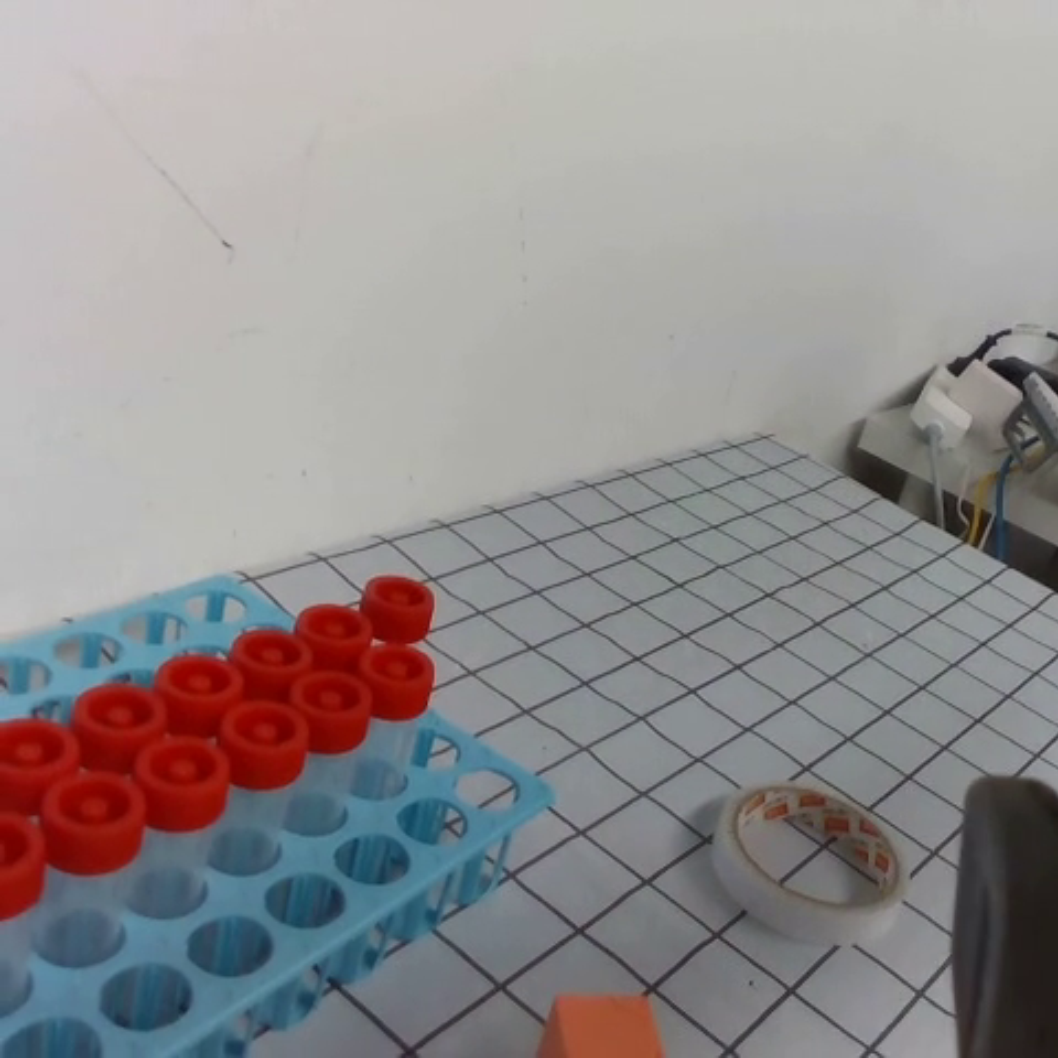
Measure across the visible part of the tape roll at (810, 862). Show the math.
Real size ≈ 8.2 cm
Opposite edges: (716, 825), (898, 903)
Size in pixels = sqrt((898 - 716)^2 + (903 - 825)^2) = 198 px
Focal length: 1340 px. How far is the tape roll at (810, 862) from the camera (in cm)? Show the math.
Depth = focal length * real size / size in pixels = 1340 * 8.2 / 198 = 55.5 cm
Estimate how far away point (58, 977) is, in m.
0.382
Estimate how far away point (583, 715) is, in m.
0.639
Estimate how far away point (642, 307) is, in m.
0.846
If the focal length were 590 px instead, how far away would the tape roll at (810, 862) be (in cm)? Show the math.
Depth = focal length * real size / size in pixels = 590 * 8.2 / 198 = 24.4 cm
